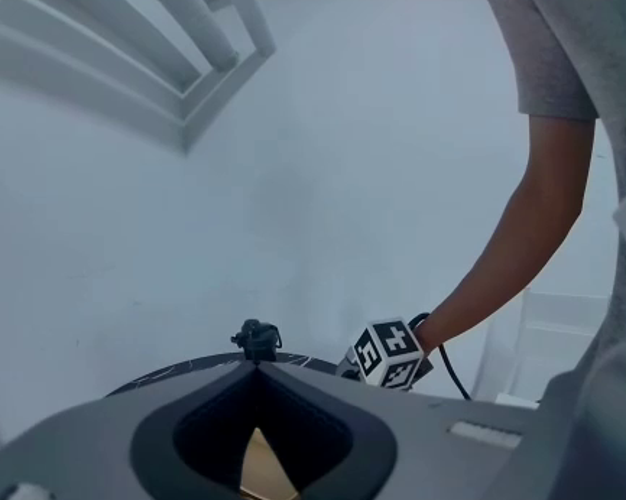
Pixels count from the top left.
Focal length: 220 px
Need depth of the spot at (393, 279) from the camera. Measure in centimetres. about 83 centimetres
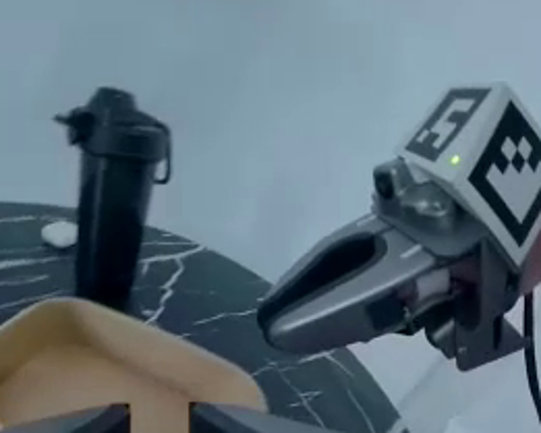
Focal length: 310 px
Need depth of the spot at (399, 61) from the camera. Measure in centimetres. about 64 centimetres
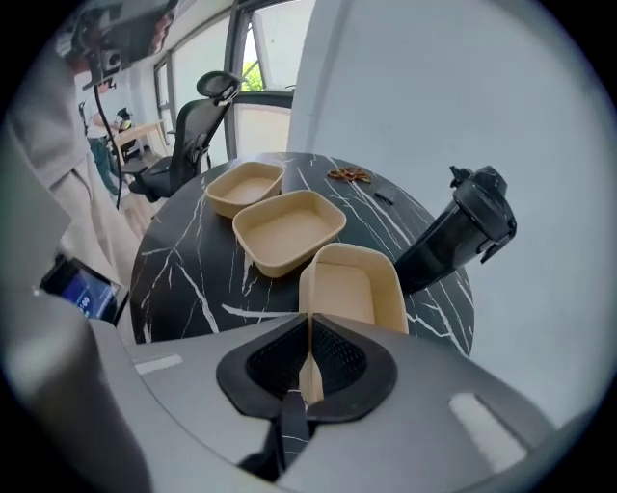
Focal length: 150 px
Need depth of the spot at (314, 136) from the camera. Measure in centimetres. about 58 centimetres
